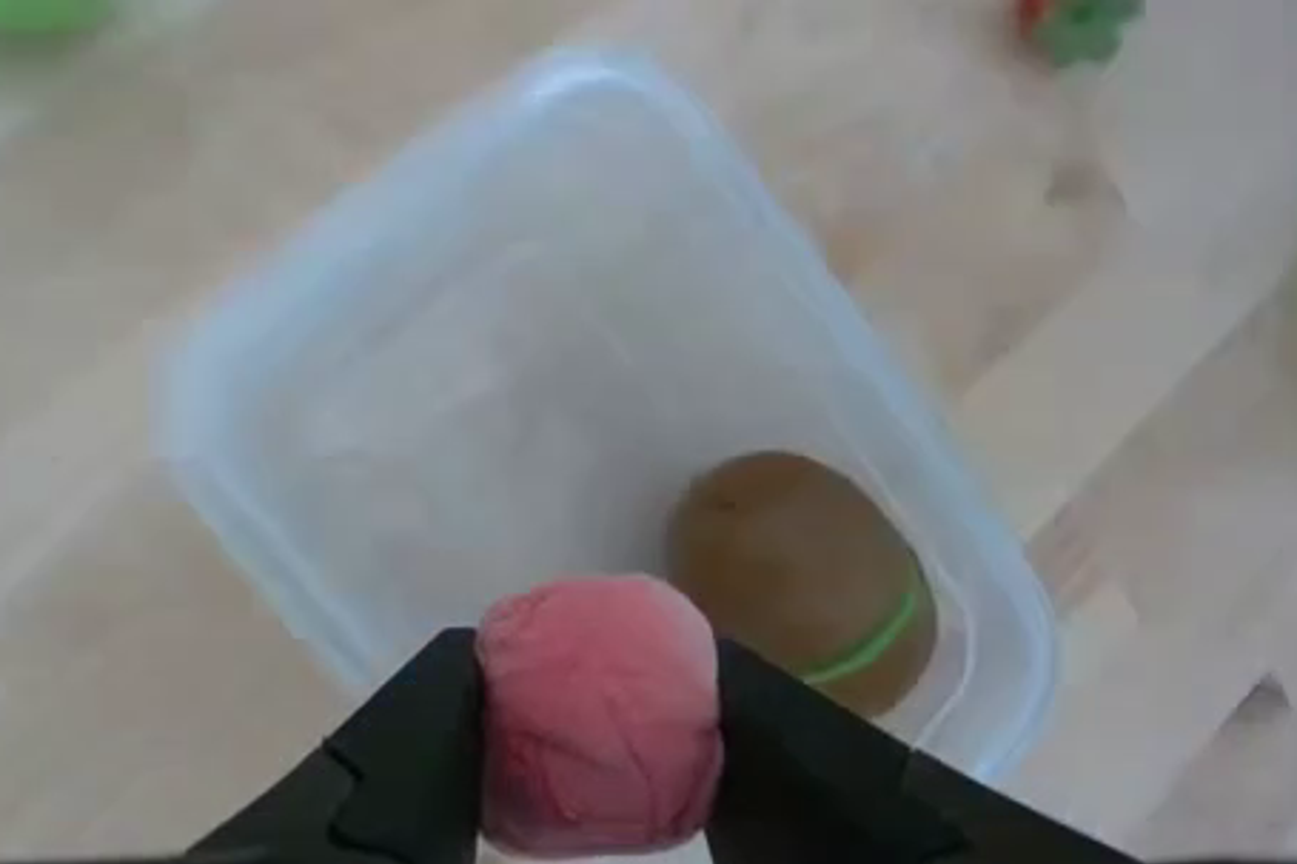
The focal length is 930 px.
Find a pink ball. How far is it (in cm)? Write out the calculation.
Position in the image: (600, 643)
Endpoints: (599, 577), (603, 853)
Size in pixels = √((603 - 599)² + (853 - 577)²) = 276 px
Actual size ≈ 2.7 cm
Distance from the camera = focal length × actual size / size in pixels = 930 × 2.7 / 276 = 9.1 cm
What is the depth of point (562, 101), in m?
0.221
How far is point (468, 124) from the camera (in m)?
0.214
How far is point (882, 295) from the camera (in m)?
0.247
